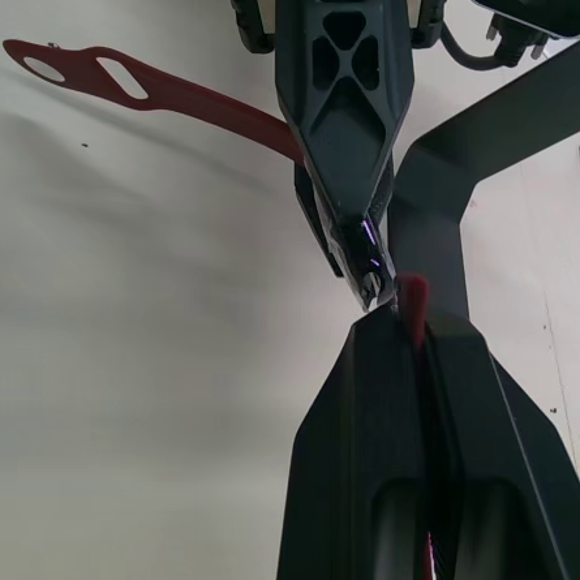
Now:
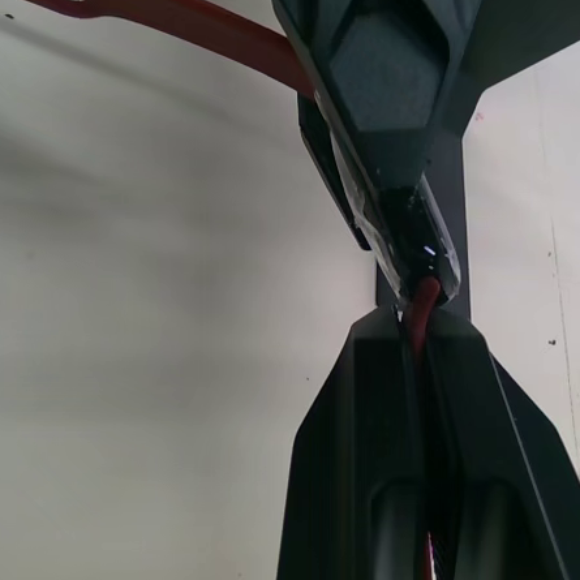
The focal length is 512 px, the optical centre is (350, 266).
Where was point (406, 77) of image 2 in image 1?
moved
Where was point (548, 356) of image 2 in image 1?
hidden
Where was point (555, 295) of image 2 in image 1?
[554, 365]
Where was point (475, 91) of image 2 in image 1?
[469, 183]
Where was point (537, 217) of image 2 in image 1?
[532, 292]
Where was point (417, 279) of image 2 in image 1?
moved
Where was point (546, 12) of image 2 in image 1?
[529, 121]
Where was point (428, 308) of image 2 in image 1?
on the gripper
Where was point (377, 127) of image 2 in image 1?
moved
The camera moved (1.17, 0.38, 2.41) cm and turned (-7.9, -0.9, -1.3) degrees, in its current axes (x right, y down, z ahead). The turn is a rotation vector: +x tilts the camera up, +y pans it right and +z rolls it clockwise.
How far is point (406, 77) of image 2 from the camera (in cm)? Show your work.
Match in image 1: it moved, so can't triangulate
Depth ≈ 7.2 cm
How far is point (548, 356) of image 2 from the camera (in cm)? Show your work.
Match in image 1: hidden, so can't triangulate
Depth ≈ 28.6 cm
